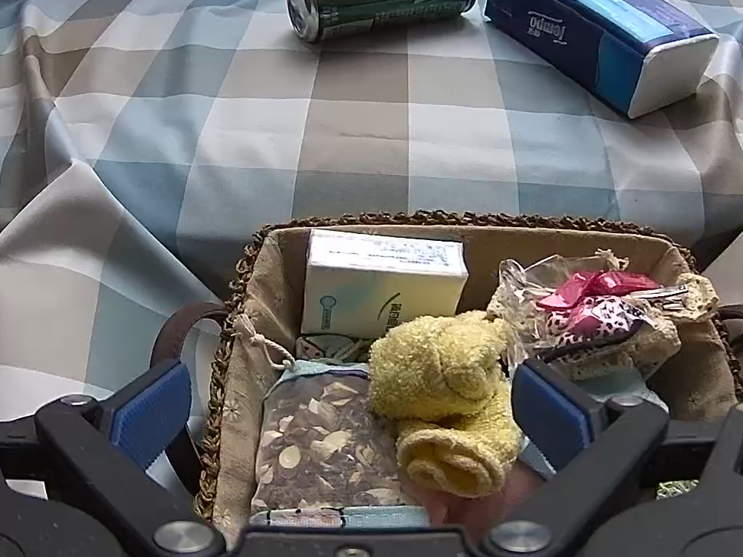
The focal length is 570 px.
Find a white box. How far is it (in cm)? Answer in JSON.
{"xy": [384, 284], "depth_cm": 26.1}
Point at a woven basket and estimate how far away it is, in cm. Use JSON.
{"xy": [688, 263], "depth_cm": 26.4}
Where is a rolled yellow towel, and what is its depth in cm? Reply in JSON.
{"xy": [446, 390], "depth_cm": 20.9}
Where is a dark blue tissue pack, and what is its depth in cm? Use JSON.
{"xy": [596, 29], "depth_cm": 34.2}
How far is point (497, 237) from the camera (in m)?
0.28
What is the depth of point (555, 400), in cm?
11.1
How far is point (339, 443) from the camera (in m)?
0.22
